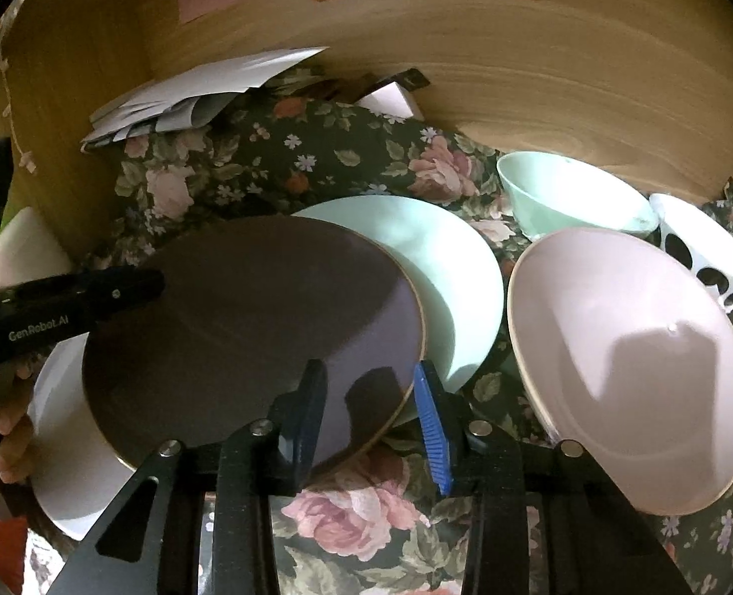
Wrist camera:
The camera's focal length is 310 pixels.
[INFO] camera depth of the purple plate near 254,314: 17.2 cm
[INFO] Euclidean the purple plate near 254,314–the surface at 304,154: 12.0 cm
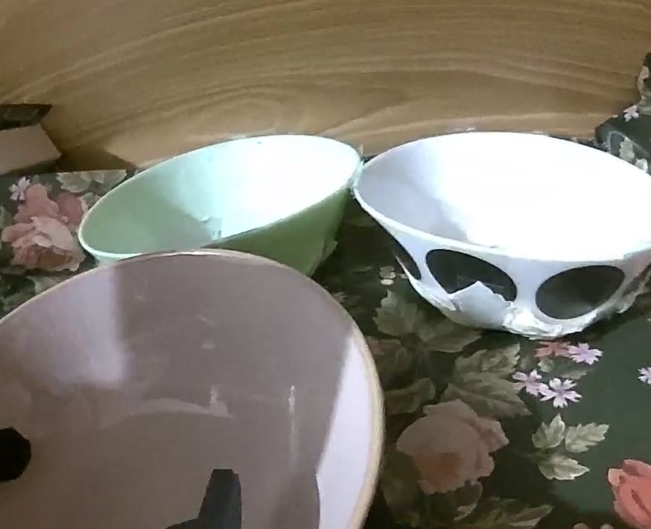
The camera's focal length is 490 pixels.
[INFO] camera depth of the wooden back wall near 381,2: 25.5 cm
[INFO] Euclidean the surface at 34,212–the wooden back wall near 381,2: 23.8 cm
